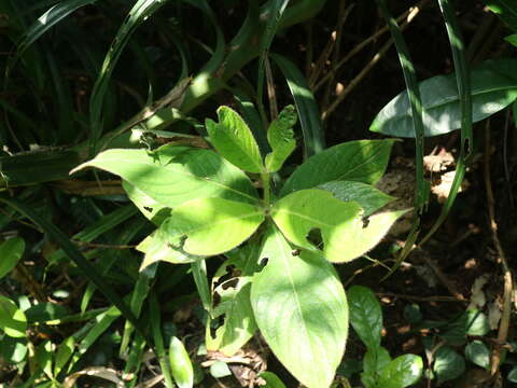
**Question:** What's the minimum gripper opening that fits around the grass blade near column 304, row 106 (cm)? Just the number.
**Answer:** 1.4

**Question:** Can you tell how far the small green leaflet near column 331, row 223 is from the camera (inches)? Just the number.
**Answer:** 19.2

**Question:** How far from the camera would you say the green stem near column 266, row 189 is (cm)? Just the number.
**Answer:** 52.9

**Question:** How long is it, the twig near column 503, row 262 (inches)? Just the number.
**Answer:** 8.0

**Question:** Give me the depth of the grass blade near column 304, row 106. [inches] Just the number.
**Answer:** 22.9

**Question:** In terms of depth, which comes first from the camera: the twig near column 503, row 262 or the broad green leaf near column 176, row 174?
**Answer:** broad green leaf

